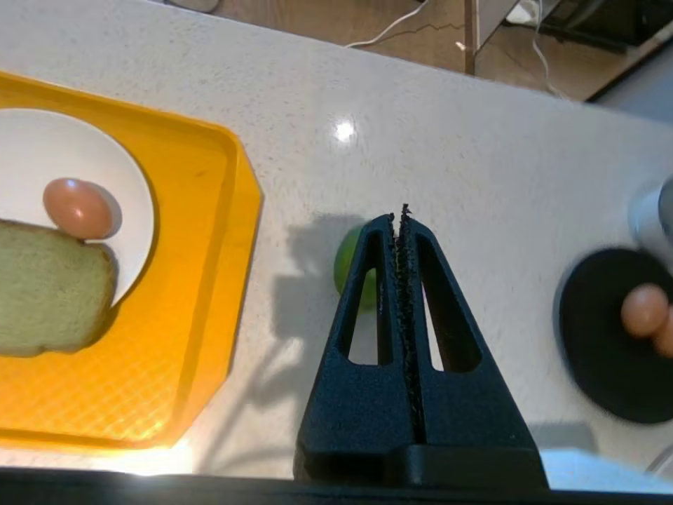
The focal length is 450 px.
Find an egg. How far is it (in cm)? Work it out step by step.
Pixel: (643, 309)
Edge pixels: (625, 329), (663, 291)
Size in pixels = sqrt((663 - 625)^2 + (329 - 291)^2) = 54 px
Physical size ≈ 6.0 cm
Distance from the camera = focal length * physical size / size in pixels = 450 * 6.0 / 54 = 50.0 cm
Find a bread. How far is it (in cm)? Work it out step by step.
Pixel: (8, 290)
Edge pixels: (4, 354), (11, 222)
Size in pixels = sqrt((11 - 4)^2 + (354 - 222)^2) = 132 px
Physical size ≈ 10.2 cm
Distance from the camera = focal length * physical size / size in pixels = 450 * 10.2 / 132 = 34.8 cm
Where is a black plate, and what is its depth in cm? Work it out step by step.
Pixel: (637, 383)
Edge pixels: (607, 249), (654, 422)
Size in pixels = sqrt((654 - 607)^2 + (422 - 249)^2) = 179 px
Physical size ≈ 19.8 cm
Distance from the camera = focal length * physical size / size in pixels = 450 * 19.8 / 179 = 49.8 cm
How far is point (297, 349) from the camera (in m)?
0.418
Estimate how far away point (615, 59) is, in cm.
187.8
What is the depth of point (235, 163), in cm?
42.3
